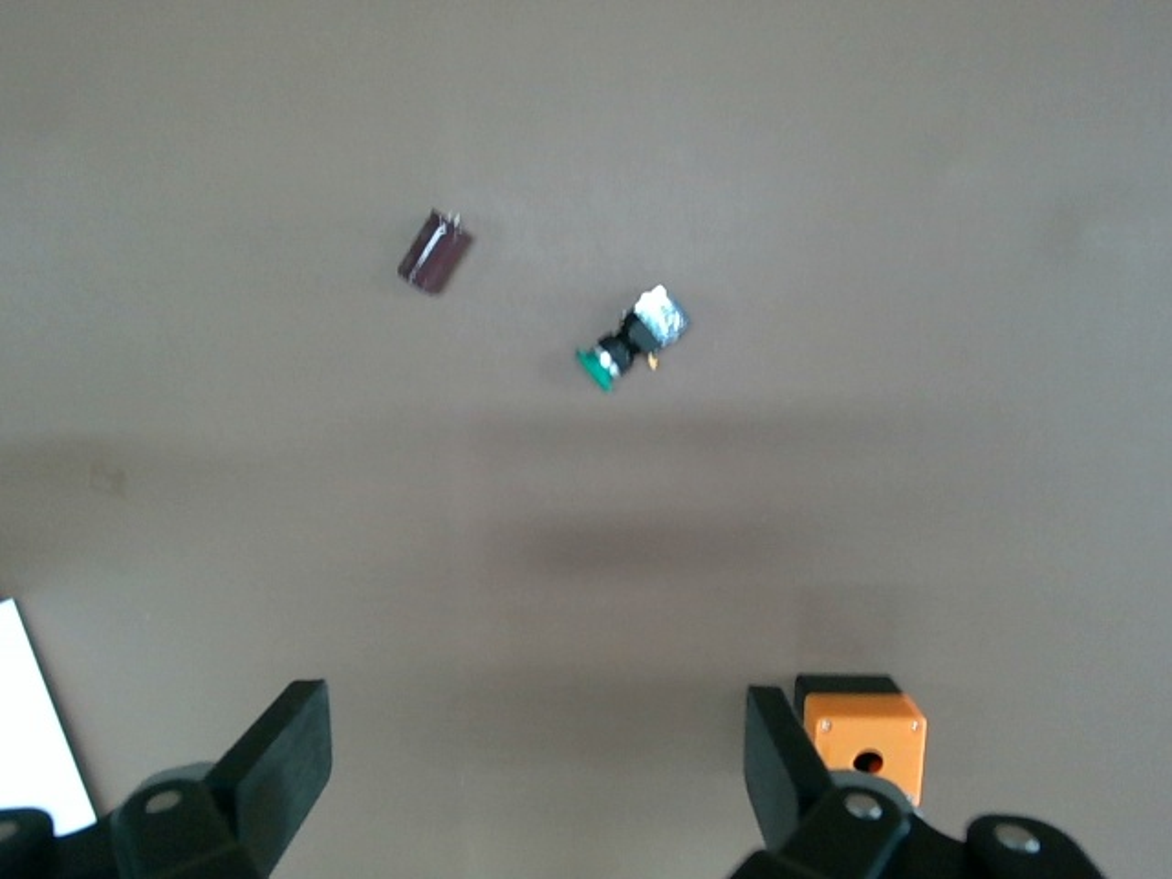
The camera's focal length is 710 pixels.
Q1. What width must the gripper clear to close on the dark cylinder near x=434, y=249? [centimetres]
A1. 3.4 centimetres.

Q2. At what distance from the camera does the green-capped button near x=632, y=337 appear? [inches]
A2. 19.3 inches.

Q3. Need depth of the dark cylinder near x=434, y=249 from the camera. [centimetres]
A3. 48.7 centimetres.

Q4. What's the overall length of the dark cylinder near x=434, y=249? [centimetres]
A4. 5.9 centimetres.

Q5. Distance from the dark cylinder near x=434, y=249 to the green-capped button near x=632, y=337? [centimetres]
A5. 14.9 centimetres.

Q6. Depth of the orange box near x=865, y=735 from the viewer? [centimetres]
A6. 50.1 centimetres.

